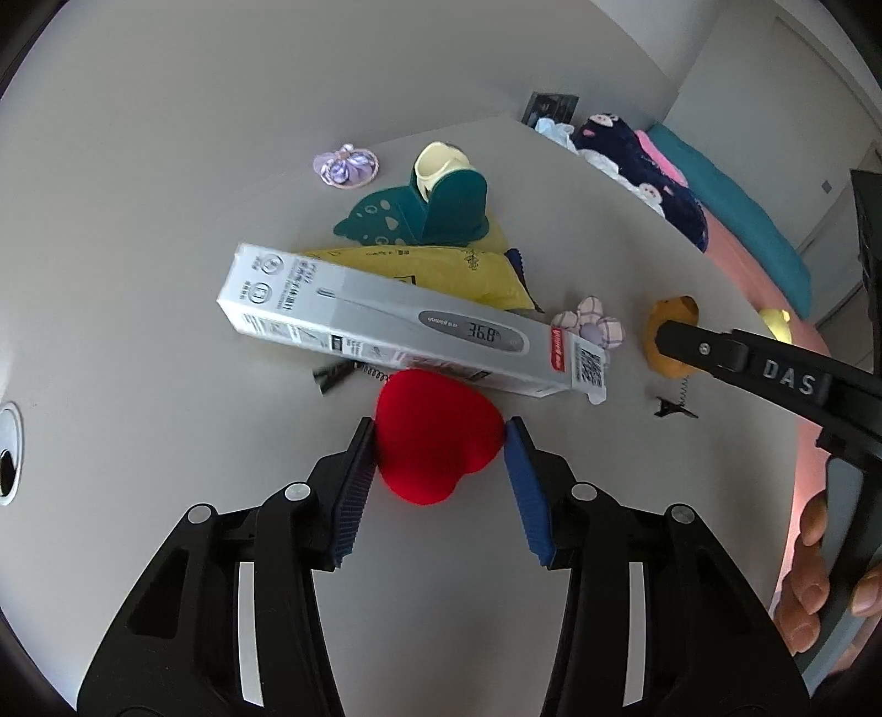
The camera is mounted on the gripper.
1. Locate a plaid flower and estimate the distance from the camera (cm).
593,326, 16.5 centimetres
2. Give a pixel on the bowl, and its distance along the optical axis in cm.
I don't see the bowl anywhere in the frame.
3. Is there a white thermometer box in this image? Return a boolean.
true
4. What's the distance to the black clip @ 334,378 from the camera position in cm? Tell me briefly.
13.9 centimetres.
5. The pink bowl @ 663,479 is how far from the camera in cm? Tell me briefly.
I don't see the pink bowl anywhere in the frame.
